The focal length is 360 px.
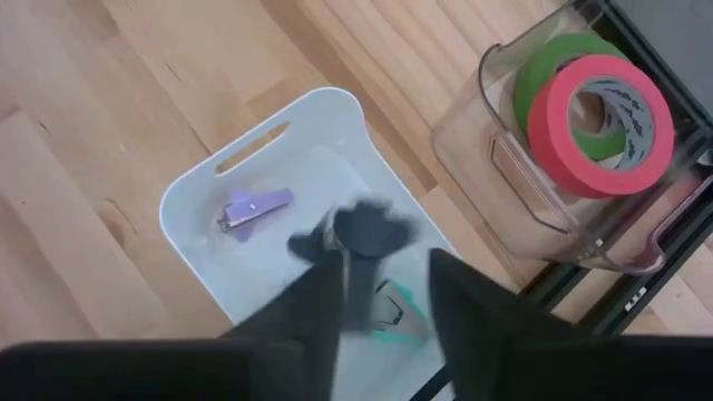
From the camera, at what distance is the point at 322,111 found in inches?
9.82

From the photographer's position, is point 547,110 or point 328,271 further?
point 547,110

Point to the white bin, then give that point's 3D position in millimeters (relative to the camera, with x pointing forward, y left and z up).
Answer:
[201,191], at (221, 94, 7)

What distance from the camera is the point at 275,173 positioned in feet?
0.95

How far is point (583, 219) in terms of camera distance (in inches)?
13.19

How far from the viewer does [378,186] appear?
0.919 ft

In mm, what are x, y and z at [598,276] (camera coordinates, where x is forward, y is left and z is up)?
(319, -218, -66)

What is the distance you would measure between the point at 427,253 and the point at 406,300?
0.04 metres

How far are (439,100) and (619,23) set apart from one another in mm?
209

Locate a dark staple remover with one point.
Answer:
(362, 227)

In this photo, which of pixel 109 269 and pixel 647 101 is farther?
pixel 647 101

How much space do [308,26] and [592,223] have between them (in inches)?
12.48

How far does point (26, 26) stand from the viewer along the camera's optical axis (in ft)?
0.93

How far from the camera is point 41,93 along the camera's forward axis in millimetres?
276

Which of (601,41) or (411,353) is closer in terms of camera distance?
(411,353)

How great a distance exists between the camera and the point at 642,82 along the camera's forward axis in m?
0.31

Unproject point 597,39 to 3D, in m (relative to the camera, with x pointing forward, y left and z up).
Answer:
(0.340, -0.232, 0.155)

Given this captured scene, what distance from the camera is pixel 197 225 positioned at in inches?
9.29

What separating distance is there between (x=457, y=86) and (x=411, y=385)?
0.26 metres
